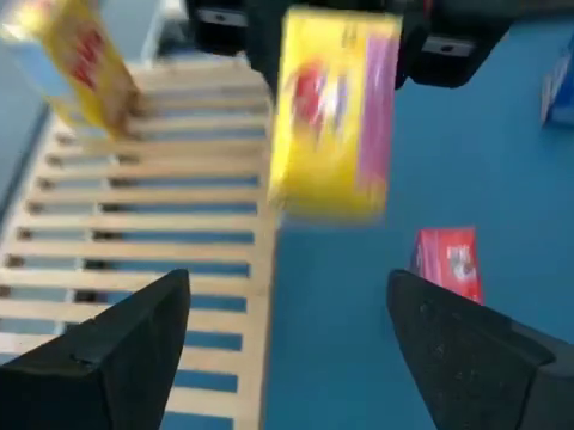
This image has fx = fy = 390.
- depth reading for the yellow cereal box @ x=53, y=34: 29.0 cm
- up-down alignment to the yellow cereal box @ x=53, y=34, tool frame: 8.8 cm up
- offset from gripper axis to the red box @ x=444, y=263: 14.3 cm right; 8.5 cm down
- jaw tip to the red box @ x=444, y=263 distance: 25.0 cm
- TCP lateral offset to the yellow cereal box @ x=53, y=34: 16.3 cm left
